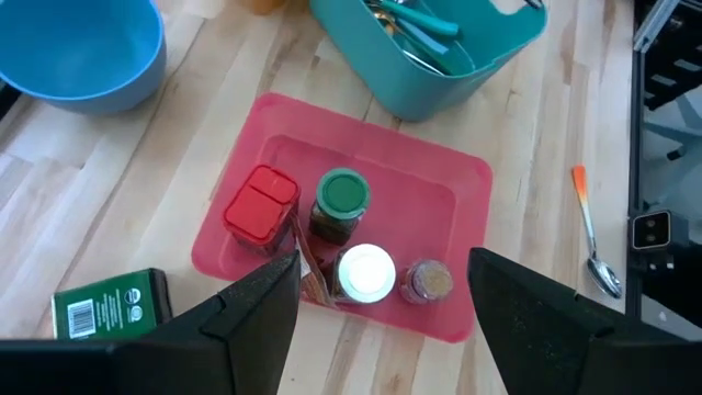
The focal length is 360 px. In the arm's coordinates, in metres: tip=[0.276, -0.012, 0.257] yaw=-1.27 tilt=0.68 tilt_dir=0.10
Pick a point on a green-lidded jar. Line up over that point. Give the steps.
Green-lidded jar: pixel (340, 206)
Spot straight below the gripper: (329, 296)
Error right in the image ≈ 0.004 m
Error up in the image ≈ 0.068 m
Image right, in the arm's axes = (cos(yaw), sin(yaw)) = (cos(-1.27), sin(-1.27)) = (0.296, -0.955)
Image up, in the arm's axes = (-sin(yaw), cos(yaw)) = (0.955, 0.296)
Move = error right × image right + error up × image up = 0.004 × (0.296, -0.955) + 0.068 × (0.955, 0.296) = (0.066, 0.016) m
Target = tip + move = (0.276, -0.012) + (0.066, 0.016) = (0.342, 0.004) m
Length of the move = √(0.066² + 0.016²) = 0.068 m
Lined up before the move (within 0.02 m)? 0.068 ≥ 0.02, so no
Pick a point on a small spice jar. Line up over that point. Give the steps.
Small spice jar: pixel (425, 281)
Spot straight below the gripper: (329, 296)
Error right in the image ≈ 0.090 m
Error up in the image ≈ 0.015 m
Image right, in the arm's axes = (cos(yaw), sin(yaw)) = (cos(-1.27), sin(-1.27)) = (0.296, -0.955)
Image up, in the arm's axes = (-sin(yaw), cos(yaw)) = (0.955, 0.296)
Move = error right × image right + error up × image up = 0.090 × (0.296, -0.955) + 0.015 × (0.955, 0.296) = (0.041, -0.082) m
Target = tip + move = (0.276, -0.012) + (0.041, -0.082) = (0.317, -0.094) m
Length of the move = √(0.041² + (-0.082)²) = 0.092 m
Lined up before the move (within 0.02 m)? 0.092 ≥ 0.02, so no
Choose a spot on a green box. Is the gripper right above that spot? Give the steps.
Green box: pixel (113, 308)
Spot straight below the gripper: (329, 296)
Error right in the image ≈ -0.183 m
Error up in the image ≈ -0.010 m
Image right, in the arm's axes = (cos(yaw), sin(yaw)) = (cos(-1.27), sin(-1.27)) = (0.296, -0.955)
Image up, in the arm's axes = (-sin(yaw), cos(yaw)) = (0.955, 0.296)
Move = error right × image right + error up × image up = -0.183 × (0.296, -0.955) + (-0.010) × (0.955, 0.296) = (-0.064, 0.172) m
Target = tip + move = (0.276, -0.012) + (-0.064, 0.172) = (0.212, 0.160) m
Length of the move = √((-0.064)² + 0.172²) = 0.184 m
Lined up (within 0.02 m)? 0.184 ≥ 0.02, so no
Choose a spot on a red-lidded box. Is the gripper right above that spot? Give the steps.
Red-lidded box: pixel (261, 207)
Spot straight below the gripper: (329, 296)
Error right in the image ≈ -0.059 m
Error up in the image ≈ 0.072 m
Image right, in the arm's axes = (cos(yaw), sin(yaw)) = (cos(-1.27), sin(-1.27)) = (0.296, -0.955)
Image up, in the arm's axes = (-sin(yaw), cos(yaw)) = (0.955, 0.296)
Move = error right × image right + error up × image up = -0.059 × (0.296, -0.955) + 0.072 × (0.955, 0.296) = (0.051, 0.078) m
Target = tip + move = (0.276, -0.012) + (0.051, 0.078) = (0.327, 0.066) m
Length of the move = √(0.051² + 0.078²) = 0.093 m
Lined up (within 0.02 m)? 0.093 ≥ 0.02, so no
